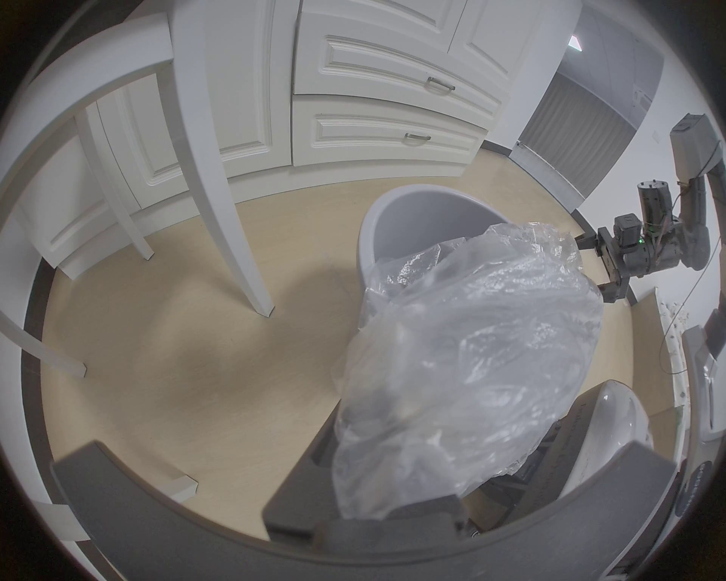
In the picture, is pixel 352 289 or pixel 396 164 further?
pixel 396 164

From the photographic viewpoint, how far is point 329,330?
13.21 inches

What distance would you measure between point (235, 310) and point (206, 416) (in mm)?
187

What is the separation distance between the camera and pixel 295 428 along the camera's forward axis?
24.6 centimetres

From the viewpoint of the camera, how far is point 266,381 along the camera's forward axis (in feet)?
0.893

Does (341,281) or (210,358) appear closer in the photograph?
(210,358)

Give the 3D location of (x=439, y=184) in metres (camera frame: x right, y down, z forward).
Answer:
(0.319, -0.443, 0.720)

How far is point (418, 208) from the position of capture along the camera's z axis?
0.197 meters

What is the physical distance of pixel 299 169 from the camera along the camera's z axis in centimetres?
46.7

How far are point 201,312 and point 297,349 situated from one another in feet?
0.647

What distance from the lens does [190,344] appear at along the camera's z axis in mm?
266

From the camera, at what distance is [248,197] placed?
459mm

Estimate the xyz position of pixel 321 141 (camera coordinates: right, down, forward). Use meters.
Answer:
(-0.106, -0.382, 0.419)

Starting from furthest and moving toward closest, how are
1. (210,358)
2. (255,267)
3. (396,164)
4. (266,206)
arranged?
(396,164) → (266,206) → (210,358) → (255,267)

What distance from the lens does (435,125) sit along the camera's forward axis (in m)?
0.498

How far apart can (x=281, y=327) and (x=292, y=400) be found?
122 mm

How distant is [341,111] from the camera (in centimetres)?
36.7

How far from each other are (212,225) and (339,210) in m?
0.396

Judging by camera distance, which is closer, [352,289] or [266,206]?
[352,289]

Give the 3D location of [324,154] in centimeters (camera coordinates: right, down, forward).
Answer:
(-10.2, -36.7, 45.6)

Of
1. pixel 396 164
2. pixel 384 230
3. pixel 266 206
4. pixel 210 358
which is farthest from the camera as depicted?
pixel 396 164

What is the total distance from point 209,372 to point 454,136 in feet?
3.201

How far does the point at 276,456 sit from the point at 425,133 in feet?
2.891
